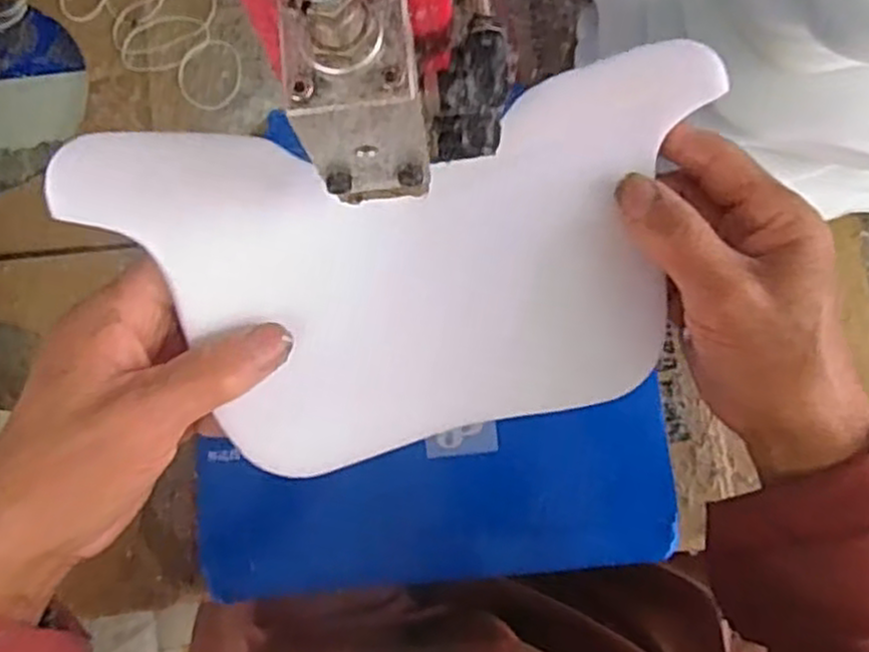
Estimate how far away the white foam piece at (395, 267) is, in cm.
30.7
